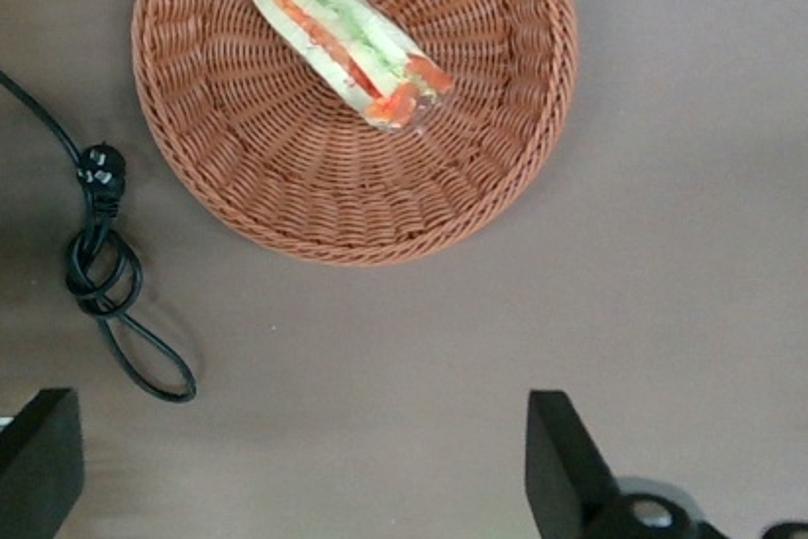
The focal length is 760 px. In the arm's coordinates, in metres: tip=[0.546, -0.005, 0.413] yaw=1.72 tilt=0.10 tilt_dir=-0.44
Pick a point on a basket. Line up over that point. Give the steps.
Basket: pixel (501, 130)
Spot straight below the gripper: (378, 91)
Gap right in the picture ≈ 0.088 m
Gap up in the picture ≈ -0.023 m
Picture right, in the arm's axes = (cos(yaw), sin(yaw)) = (cos(1.72), sin(1.72)) = (-0.149, 0.989)
Picture up, in the arm's axes = (-sin(yaw), cos(yaw)) = (-0.989, -0.149)
Move = gap right × picture right + gap up × picture up = 0.088 × (-0.149, 0.989) + (-0.023) × (-0.989, -0.149) = (0.010, 0.090) m
Goal = tip + move = (0.546, -0.005) + (0.010, 0.090) = (0.556, 0.085) m
Distance to move = √(0.010² + 0.090²) = 0.091 m
Lined up to begin with (within 0.02 m)? 0.091 ≥ 0.02, so no
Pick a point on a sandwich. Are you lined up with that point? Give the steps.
Sandwich: pixel (344, 36)
Spot straight below the gripper: (378, 91)
Gap right in the picture ≈ -0.016 m
Gap up in the picture ≈ 0.049 m
Picture right, in the arm's axes = (cos(yaw), sin(yaw)) = (cos(1.72), sin(1.72)) = (-0.149, 0.989)
Picture up, in the arm's axes = (-sin(yaw), cos(yaw)) = (-0.989, -0.149)
Move = gap right × picture right + gap up × picture up = -0.016 × (-0.149, 0.989) + 0.049 × (-0.989, -0.149) = (-0.046, -0.023) m
Goal = tip + move = (0.546, -0.005) + (-0.046, -0.023) = (0.500, -0.028) m
Distance to move = √((-0.046)² + (-0.023)²) = 0.051 m
Lined up (within 0.02 m)? 0.051 ≥ 0.02, so no
